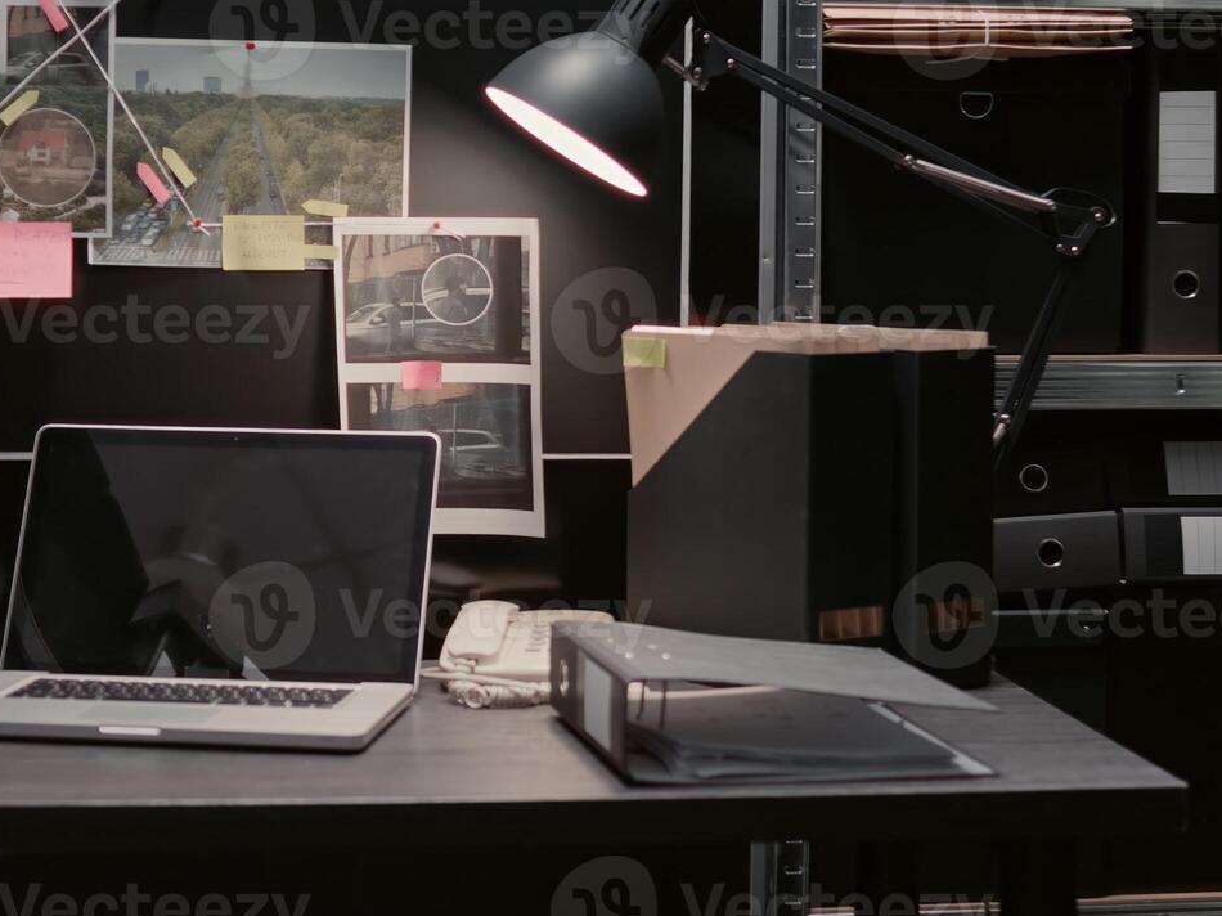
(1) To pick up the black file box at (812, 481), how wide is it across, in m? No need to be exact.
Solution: 0.32 meters
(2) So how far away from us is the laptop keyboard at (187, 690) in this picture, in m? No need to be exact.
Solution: 1.69 meters
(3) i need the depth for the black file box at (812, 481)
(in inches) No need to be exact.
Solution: 66 inches
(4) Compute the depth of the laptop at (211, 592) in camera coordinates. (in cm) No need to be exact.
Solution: 180 centimeters
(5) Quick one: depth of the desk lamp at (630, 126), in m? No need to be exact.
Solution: 1.71 meters
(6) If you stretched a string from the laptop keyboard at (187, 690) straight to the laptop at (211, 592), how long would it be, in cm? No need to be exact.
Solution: 13 centimeters
